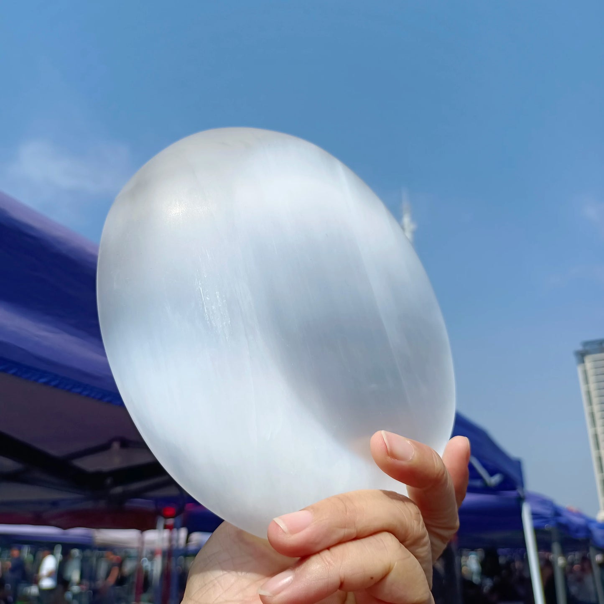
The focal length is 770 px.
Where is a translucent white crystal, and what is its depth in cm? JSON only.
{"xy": [267, 324], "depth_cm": 29.2}
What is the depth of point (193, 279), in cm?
29.6
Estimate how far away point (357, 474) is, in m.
0.294
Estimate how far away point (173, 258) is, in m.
0.300
